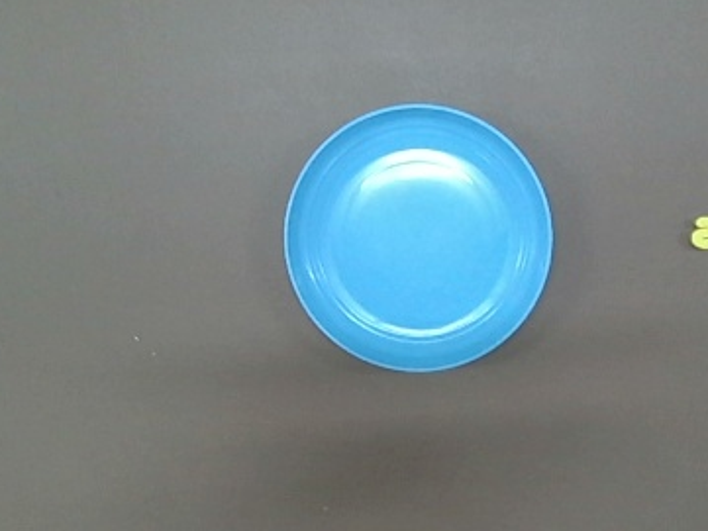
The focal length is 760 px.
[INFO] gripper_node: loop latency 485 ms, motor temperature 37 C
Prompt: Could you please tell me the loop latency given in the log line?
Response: 485 ms

Prompt: Can I get the width of the blue plate located at <416, 236>, in centimeters? Round it.
Response: 20cm.

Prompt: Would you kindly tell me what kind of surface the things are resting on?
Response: They are resting on a plain, dark grey surface.

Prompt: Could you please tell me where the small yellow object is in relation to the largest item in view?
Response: It is to the right of the blue plate.

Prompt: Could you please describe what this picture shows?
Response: A round, shiny blue plate lies on a plain grey surface, with a small yellow object partly visible at the right edge.

